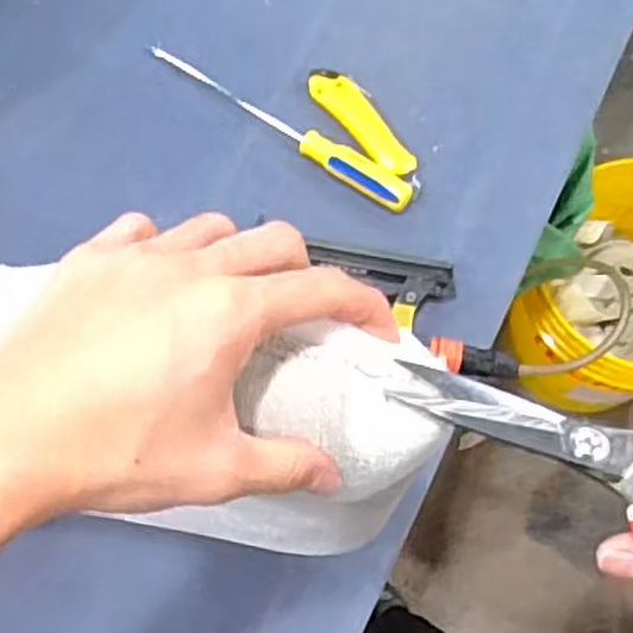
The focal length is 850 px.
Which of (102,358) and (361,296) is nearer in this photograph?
(102,358)

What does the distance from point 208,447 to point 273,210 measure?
1.669 feet

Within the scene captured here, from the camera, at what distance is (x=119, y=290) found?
0.292 meters

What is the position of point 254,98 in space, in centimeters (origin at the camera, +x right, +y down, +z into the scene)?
(-6.1, -21.2, 81.0)

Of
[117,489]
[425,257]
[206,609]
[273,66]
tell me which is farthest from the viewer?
[273,66]

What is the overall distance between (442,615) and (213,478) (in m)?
1.222

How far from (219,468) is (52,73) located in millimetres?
649

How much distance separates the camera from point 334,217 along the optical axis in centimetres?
77.3

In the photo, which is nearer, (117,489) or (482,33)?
(117,489)

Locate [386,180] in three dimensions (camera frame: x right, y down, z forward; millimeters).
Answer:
(63, -124, 767)

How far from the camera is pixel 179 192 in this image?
792 mm

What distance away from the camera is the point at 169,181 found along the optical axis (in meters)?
0.797

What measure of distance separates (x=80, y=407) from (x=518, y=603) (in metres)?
1.281

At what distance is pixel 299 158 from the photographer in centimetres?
78.5

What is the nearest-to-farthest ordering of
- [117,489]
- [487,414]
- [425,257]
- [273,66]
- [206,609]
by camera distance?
1. [117,489]
2. [487,414]
3. [206,609]
4. [425,257]
5. [273,66]

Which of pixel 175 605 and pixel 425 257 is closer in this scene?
pixel 175 605

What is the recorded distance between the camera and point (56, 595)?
0.669 metres

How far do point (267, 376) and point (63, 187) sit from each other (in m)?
0.532

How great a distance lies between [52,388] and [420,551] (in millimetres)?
1234

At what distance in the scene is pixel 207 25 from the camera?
842mm

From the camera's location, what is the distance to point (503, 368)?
70.9 centimetres

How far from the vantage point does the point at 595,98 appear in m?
0.800

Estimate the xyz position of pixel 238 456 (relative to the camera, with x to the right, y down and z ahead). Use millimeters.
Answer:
(-27, 49, 298)
